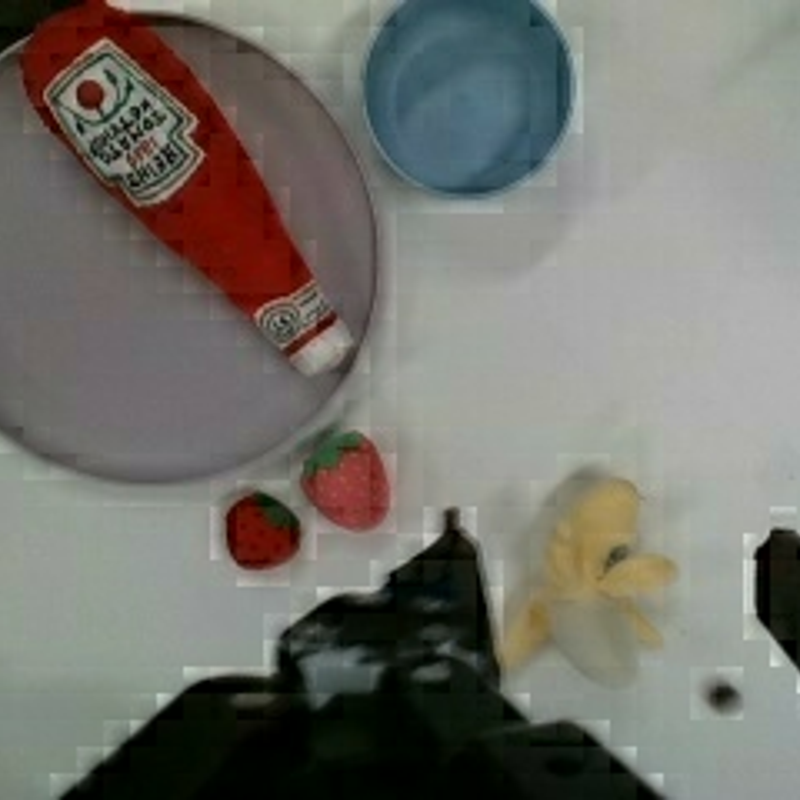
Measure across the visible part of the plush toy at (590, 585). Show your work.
Real size: about 10.9 cm
Edge pixels: (574, 665), (615, 473)
Size in the image = sqrt((615 - 574)^2 + (665 - 473)^2) = 196 px
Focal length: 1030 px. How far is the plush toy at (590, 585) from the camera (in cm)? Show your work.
Depth = focal length * real size / size in the image = 1030 * 10.9 / 196 = 57.3 cm
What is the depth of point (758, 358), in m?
0.582
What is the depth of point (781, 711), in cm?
57.9
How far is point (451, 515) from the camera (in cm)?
57.6
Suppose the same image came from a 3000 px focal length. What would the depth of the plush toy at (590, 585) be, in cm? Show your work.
Depth = focal length * real size / size in the image = 3000 * 10.9 / 196 = 166.8 cm
